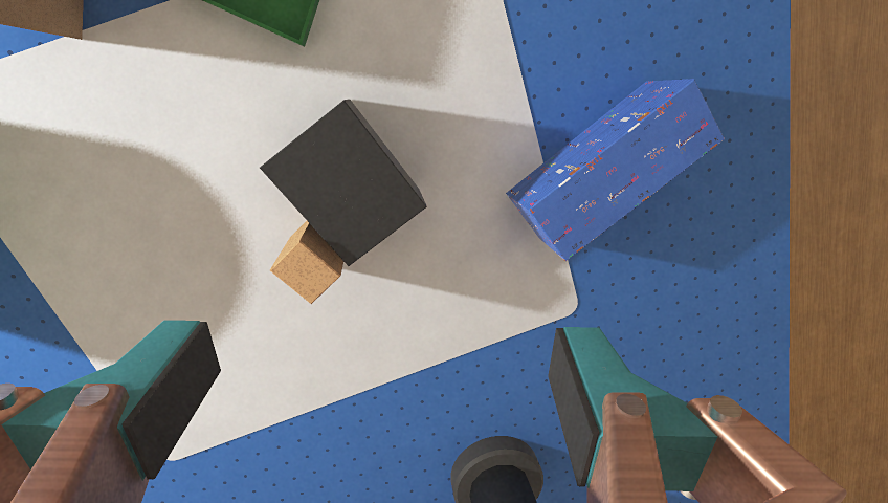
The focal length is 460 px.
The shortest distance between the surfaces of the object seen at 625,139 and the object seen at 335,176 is 7.0 cm.
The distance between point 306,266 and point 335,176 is 6.0 cm.
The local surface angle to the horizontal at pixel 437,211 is 0 deg.
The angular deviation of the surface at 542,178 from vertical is 0 deg.
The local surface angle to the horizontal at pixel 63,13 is 90 deg.
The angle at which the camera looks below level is 70 deg.
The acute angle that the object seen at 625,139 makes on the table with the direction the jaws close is 39 deg.
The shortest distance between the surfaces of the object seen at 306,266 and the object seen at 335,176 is 0.5 cm.
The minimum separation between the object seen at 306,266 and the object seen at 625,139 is 13.2 cm.
